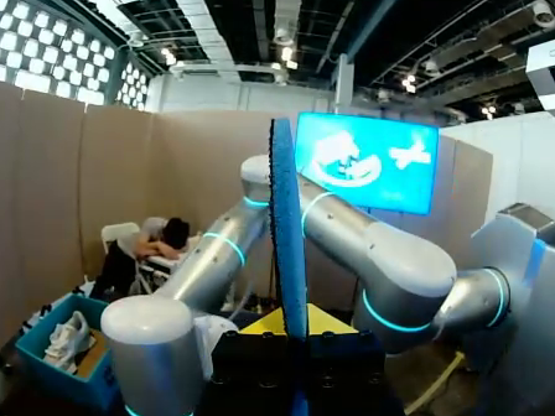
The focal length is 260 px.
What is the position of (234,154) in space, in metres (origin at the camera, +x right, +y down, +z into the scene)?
(-0.394, -0.489, 2.339)

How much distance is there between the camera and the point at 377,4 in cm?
342.7

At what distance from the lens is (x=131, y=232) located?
219.6cm

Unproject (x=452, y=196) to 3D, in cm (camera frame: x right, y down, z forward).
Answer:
(166.6, -11.1, 210.0)

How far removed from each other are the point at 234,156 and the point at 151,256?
1.16 m

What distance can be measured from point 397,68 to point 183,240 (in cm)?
658.0

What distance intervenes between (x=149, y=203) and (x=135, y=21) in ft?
15.94

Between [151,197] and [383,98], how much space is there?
654.6 cm

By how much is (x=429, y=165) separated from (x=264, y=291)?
186.0cm

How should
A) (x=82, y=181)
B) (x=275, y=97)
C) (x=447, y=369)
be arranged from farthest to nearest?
(x=275, y=97), (x=82, y=181), (x=447, y=369)

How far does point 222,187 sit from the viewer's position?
2.40 meters

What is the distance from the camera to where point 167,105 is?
720.1 cm

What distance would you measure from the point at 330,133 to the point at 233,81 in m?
6.28

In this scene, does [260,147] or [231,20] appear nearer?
[260,147]

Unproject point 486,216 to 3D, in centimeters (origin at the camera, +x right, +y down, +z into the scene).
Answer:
(233.8, 9.8, 226.7)

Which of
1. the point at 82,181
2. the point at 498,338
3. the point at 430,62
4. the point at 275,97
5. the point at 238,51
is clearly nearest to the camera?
the point at 498,338

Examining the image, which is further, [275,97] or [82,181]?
[275,97]

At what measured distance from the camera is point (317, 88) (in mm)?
6979

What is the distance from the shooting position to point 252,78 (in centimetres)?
716.9

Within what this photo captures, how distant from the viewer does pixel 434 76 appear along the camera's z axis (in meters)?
5.13

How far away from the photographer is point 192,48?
6.03 meters

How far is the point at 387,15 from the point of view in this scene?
3354mm

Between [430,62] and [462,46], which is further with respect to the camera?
[430,62]
